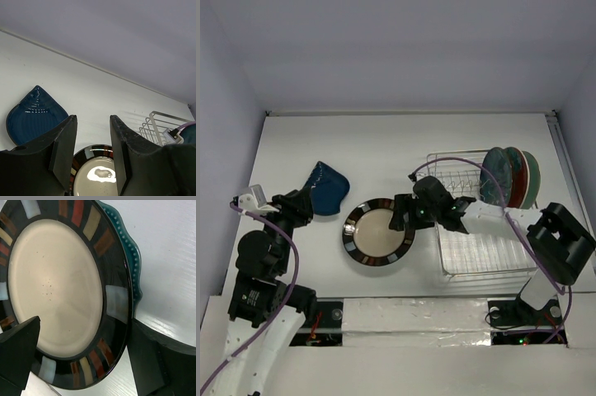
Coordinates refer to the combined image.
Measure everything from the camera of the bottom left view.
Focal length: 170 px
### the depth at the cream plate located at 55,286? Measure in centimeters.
18.5 centimeters

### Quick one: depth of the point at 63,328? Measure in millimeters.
187 millimeters

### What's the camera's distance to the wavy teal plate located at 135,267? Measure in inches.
5.5 inches

